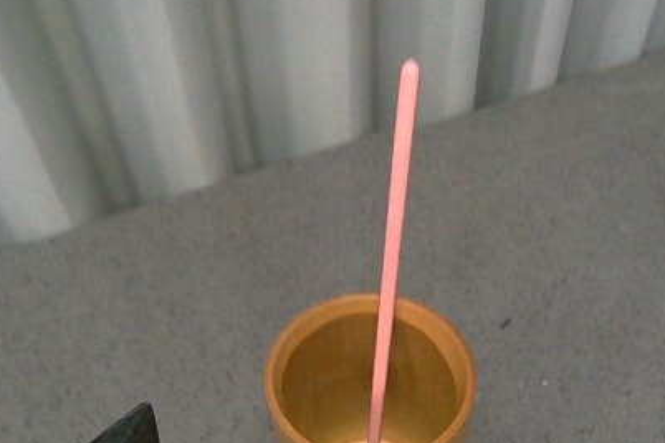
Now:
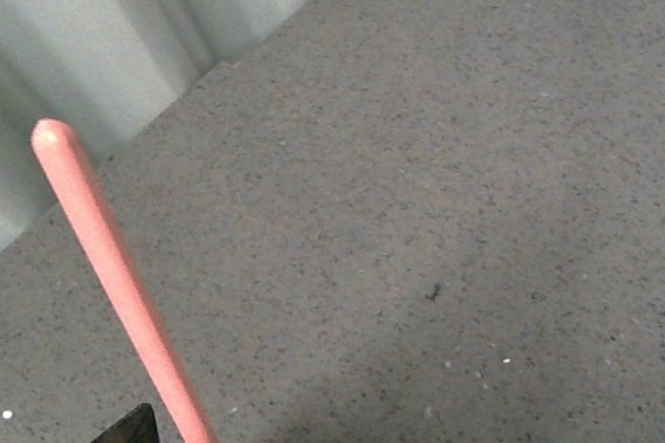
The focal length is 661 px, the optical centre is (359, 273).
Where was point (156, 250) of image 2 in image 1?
[305, 230]
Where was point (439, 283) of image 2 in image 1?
[510, 318]
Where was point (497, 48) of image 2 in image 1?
[597, 187]
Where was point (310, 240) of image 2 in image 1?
[422, 261]
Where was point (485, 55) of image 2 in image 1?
[588, 188]
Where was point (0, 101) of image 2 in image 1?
[232, 94]
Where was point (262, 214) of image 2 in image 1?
hidden
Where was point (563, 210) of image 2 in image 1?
[615, 303]
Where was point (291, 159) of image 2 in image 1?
[424, 206]
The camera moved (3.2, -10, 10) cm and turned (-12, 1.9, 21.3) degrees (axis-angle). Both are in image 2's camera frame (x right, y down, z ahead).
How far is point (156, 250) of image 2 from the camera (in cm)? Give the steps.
In image 1: (305, 230)
Lens distortion: small
Corrected for the turn = (305, 230) rotated by (12, -1.9, -21.3) degrees = (243, 118)
Disparity in y = 118 - 250 = -132 px
Pixels from centre = 118 - 273 = -155 px
Depth = (focal length × move down - pixels from centre × move ahead) / disparity = (661 × (-10) - (-155) × 10) / (-132) = (-6610 - (-1550)) / (-132) = -5060 / (-132) = 38.3 cm
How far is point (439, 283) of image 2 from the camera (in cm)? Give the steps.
In image 1: (510, 318)
Lens distortion: small
Corrected for the turn = (510, 318) rotated by (12, -1.9, -21.3) degrees = (470, 127)
Disparity in y = 127 - 283 = -156 px
Pixels from centre = 127 - 273 = -146 px
Depth = (focal length × move down - pixels from centre × move ahead) / disparity = (661 × (-10) - (-146) × 10) / (-156) = (-6610 - (-1460)) / (-156) = -5150 / (-156) = 33.0 cm
